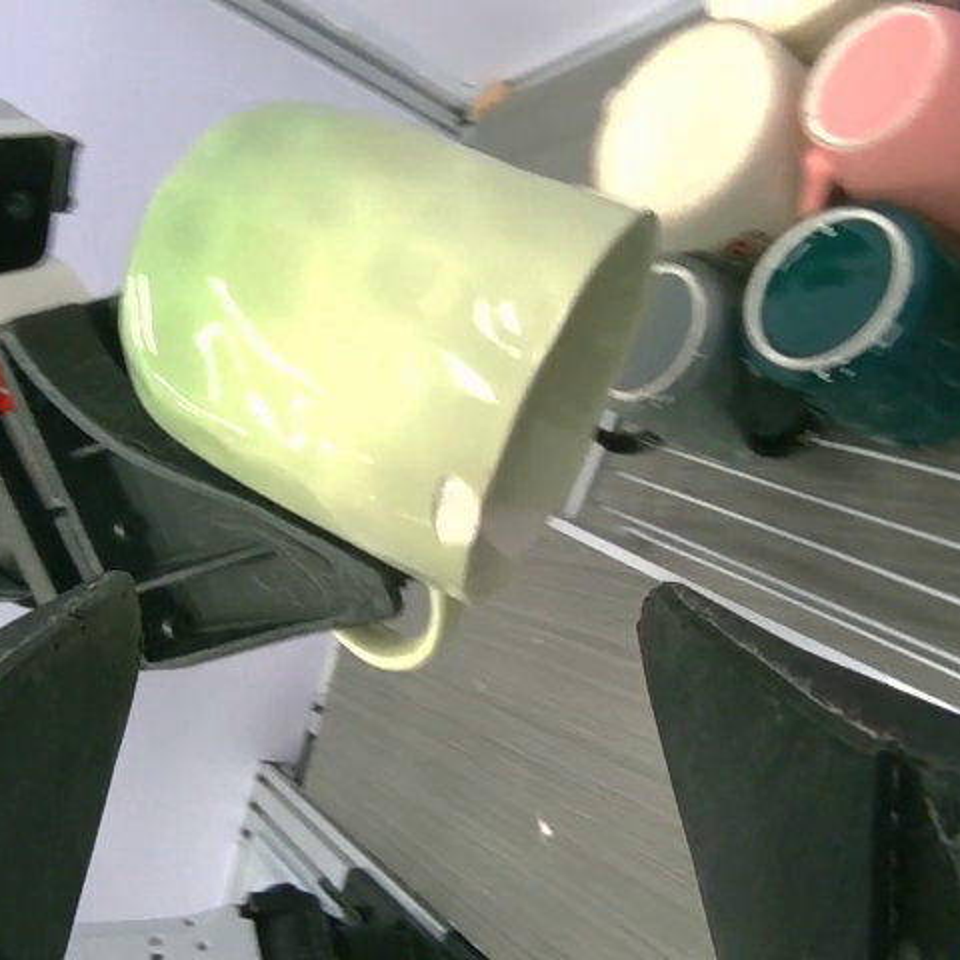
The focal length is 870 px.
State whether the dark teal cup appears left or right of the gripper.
right
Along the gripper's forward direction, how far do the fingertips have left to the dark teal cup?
177 mm
